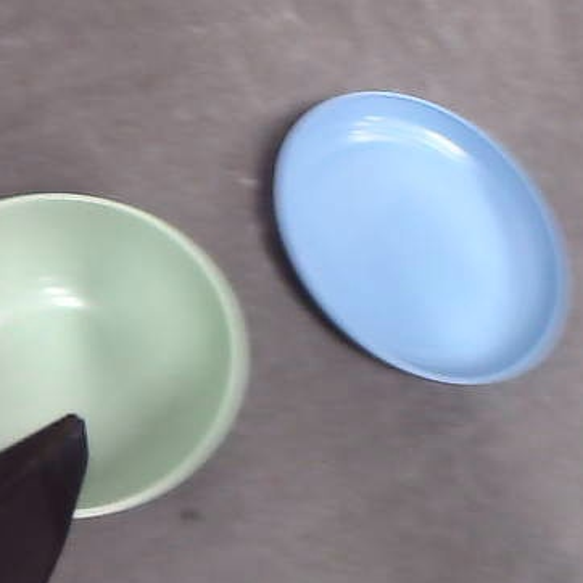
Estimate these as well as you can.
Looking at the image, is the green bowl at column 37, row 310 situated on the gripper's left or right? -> Left.
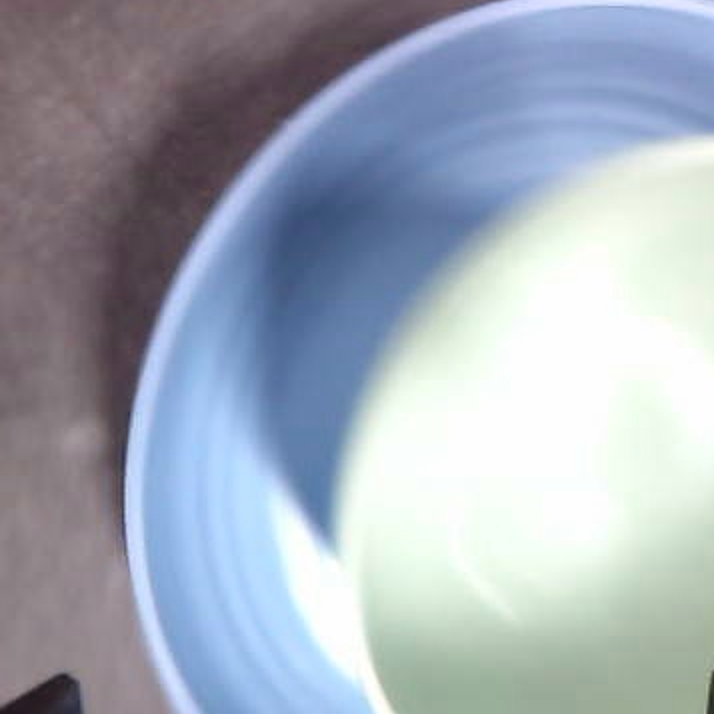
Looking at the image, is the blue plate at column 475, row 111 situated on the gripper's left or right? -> Right.
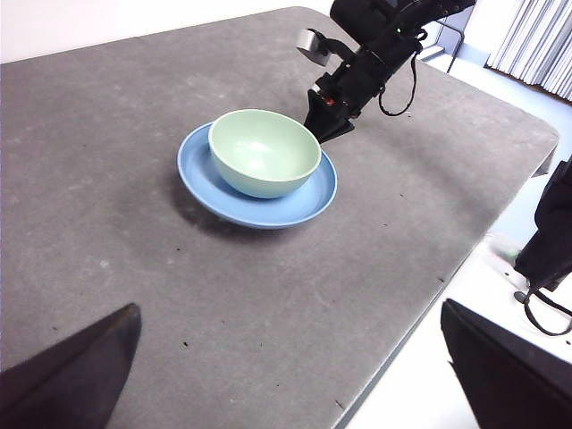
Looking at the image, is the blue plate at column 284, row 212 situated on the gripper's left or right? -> Left.
